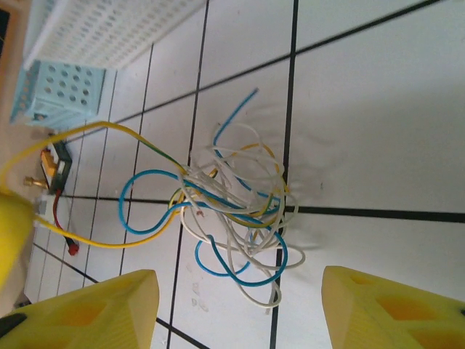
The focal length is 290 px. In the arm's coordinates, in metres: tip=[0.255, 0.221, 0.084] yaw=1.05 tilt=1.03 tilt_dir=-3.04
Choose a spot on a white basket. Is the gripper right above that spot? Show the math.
White basket: at (91, 33)
Going straight down, the gripper lands at: (340, 276)
Offset right in the image ≈ -0.187 m
Offset up in the image ≈ 0.227 m
Image right, in the arm's axes = (cos(yaw), sin(yaw)) = (cos(1.05), sin(1.05)) = (0.498, 0.867)
Image up, in the arm's axes = (-sin(yaw), cos(yaw)) = (-0.867, 0.498)
Move = offset right × image right + offset up × image up = -0.187 × (0.498, 0.867) + 0.227 × (-0.867, 0.498) = (-0.290, -0.049) m
New position = tip + move = (0.255, 0.221) + (-0.290, -0.049) = (-0.035, 0.172) m
Distance to move = √((-0.290)² + (-0.049)²) = 0.294 m
Lined up (within 0.02 m)? 0.294 ≥ 0.02, so no
